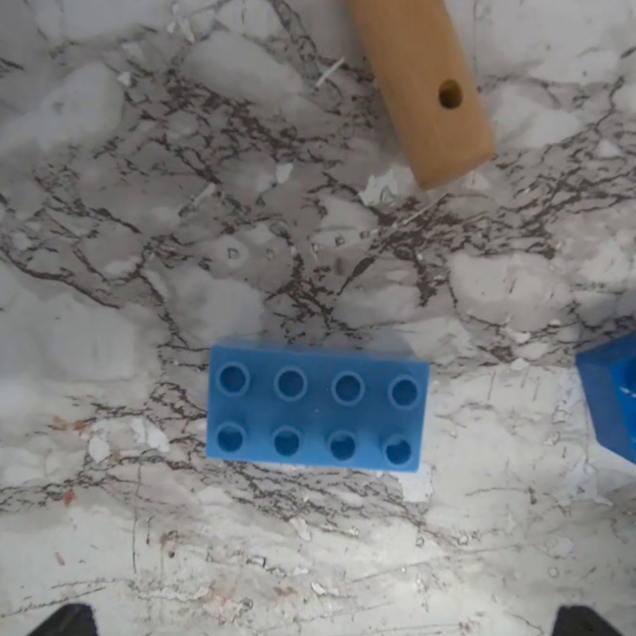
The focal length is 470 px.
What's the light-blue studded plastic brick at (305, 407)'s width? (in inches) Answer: 1.3 inches
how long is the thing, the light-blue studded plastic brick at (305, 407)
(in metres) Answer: 0.063 metres
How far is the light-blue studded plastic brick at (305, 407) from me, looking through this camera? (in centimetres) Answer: 13.9 centimetres
